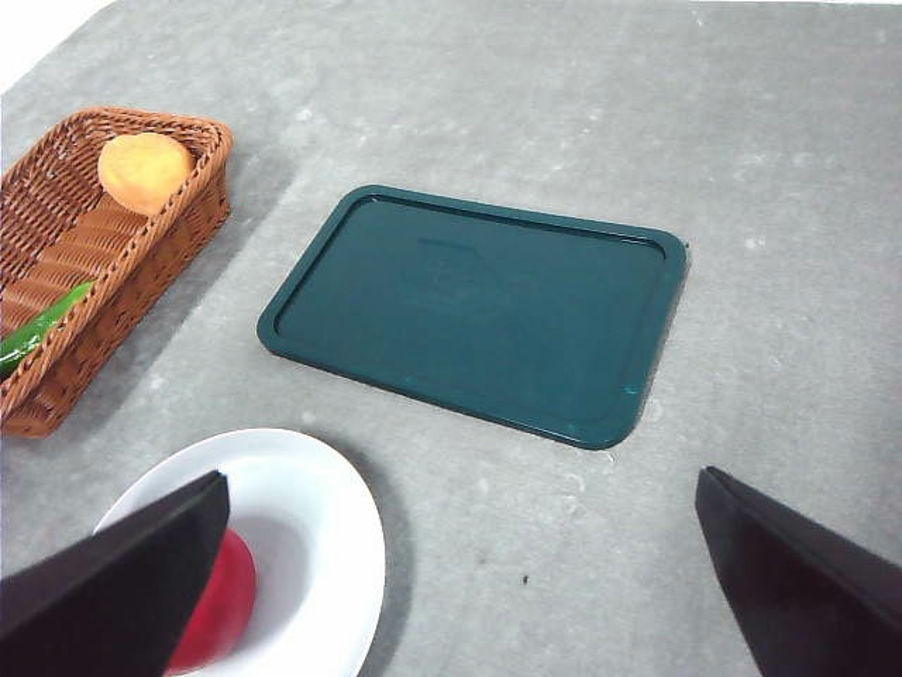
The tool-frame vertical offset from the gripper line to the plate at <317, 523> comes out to 154 mm down.
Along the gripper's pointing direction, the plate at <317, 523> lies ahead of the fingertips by 189 mm.
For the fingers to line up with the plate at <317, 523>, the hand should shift 81 mm to the left.
